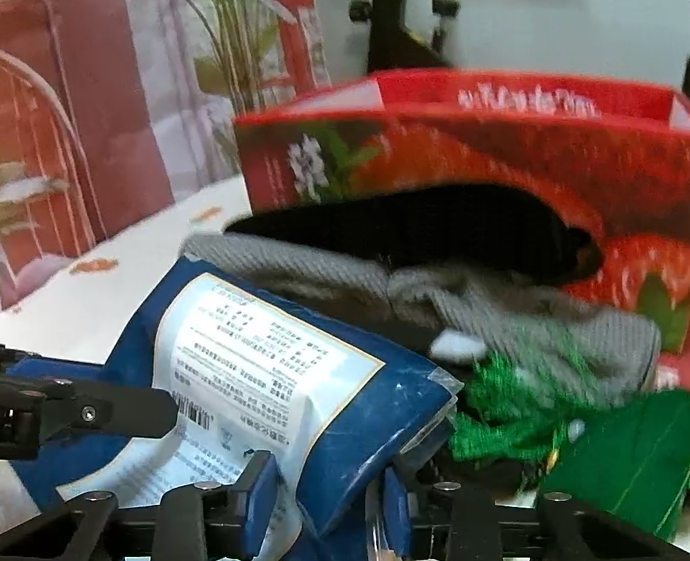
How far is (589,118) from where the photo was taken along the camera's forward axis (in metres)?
0.218

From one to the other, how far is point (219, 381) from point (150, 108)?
520mm

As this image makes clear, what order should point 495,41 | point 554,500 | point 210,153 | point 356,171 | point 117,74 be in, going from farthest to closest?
point 495,41
point 210,153
point 117,74
point 356,171
point 554,500

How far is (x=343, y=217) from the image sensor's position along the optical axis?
0.925 feet

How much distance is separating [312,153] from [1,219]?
1.131 ft

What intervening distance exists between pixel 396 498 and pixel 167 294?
0.122 m

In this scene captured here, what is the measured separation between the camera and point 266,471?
0.128 metres

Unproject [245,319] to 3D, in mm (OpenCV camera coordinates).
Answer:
(-34, 13, 171)

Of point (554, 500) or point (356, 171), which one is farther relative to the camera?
point (356, 171)

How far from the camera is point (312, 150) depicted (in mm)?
311

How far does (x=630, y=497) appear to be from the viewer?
0.131 meters

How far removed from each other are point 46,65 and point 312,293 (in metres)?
0.413

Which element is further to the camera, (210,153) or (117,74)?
(210,153)

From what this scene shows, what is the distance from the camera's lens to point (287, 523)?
14.3cm

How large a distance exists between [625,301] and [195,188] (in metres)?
0.557

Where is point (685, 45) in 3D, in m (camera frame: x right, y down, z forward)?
(0.710, -0.519, 0.795)

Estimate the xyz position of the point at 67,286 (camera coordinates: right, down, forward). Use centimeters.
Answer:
(-27.7, -0.1, 45.1)

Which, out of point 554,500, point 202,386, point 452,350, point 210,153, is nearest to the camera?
point 554,500

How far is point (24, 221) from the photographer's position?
1.468ft

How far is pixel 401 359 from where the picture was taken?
155 millimetres

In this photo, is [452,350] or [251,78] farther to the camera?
[251,78]

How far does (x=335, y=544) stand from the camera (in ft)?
0.450

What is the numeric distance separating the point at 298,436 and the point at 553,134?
18.8 cm
